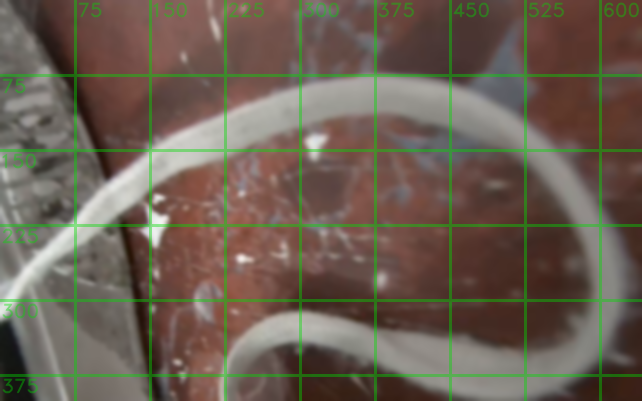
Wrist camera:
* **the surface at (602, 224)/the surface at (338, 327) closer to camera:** the surface at (602, 224)
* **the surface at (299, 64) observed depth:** 0.074 m
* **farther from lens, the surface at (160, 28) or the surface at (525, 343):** the surface at (160, 28)
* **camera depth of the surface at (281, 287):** 0.087 m
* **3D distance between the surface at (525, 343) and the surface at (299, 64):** 0.054 m
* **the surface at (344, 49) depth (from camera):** 0.070 m
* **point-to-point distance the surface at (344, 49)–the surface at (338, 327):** 0.046 m
